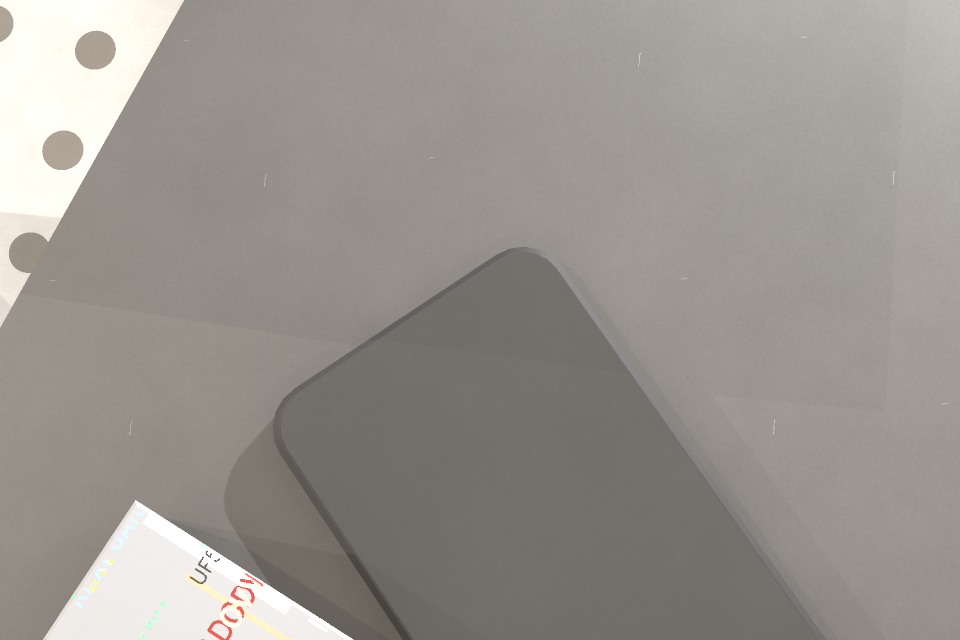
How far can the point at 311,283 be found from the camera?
47.8 centimetres

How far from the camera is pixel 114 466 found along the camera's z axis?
1.542 feet

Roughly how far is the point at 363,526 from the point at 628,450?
0.061m

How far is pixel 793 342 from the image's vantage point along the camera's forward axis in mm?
472

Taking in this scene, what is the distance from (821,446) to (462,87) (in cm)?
11.8

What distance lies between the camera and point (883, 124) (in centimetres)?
48.3

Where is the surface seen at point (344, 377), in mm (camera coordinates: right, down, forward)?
(-30, 13, 465)

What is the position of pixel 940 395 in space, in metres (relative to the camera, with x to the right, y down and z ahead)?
(0.105, 0.017, 0.469)

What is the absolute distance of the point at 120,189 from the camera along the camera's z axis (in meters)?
0.484

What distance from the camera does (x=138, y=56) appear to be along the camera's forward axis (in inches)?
41.16

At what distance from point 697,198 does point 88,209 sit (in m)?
0.142

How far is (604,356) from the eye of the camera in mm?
464

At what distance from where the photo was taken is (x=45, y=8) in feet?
3.452

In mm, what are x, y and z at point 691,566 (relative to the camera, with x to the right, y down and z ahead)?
(46, 54, 454)

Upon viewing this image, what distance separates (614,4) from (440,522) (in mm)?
131

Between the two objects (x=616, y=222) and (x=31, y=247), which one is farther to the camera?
(x=31, y=247)

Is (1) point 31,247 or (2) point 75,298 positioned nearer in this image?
(2) point 75,298

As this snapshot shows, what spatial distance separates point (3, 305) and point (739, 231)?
2.022 feet

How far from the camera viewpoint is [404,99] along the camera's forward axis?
1.598ft

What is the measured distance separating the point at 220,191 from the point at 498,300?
7.2cm

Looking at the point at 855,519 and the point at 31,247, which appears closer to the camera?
the point at 855,519
